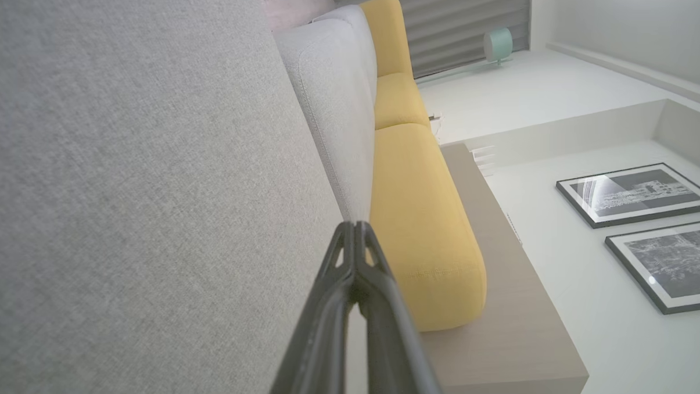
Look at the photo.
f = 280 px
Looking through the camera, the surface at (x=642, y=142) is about 184.1 centimetres away.
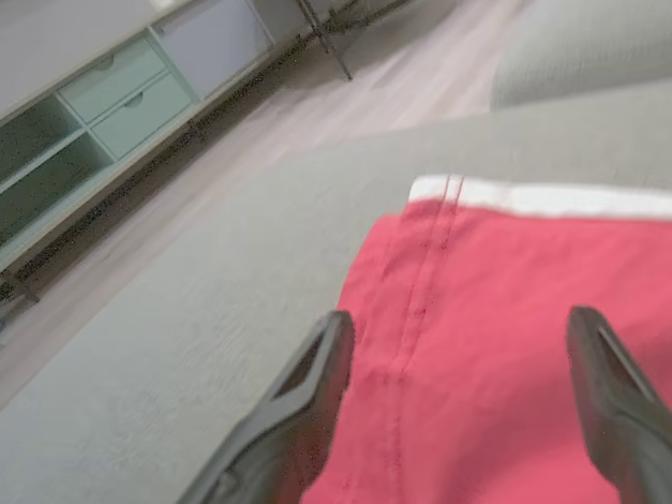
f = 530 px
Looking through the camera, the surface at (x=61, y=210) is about 209.4 centimetres away.
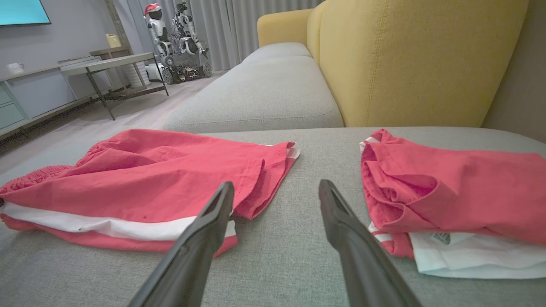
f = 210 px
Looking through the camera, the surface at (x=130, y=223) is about 20.8 centimetres away.
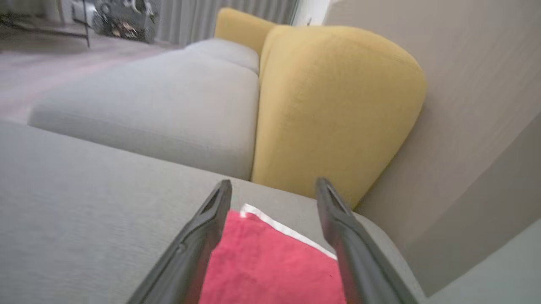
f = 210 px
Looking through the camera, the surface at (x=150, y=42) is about 273.5 centimetres away.
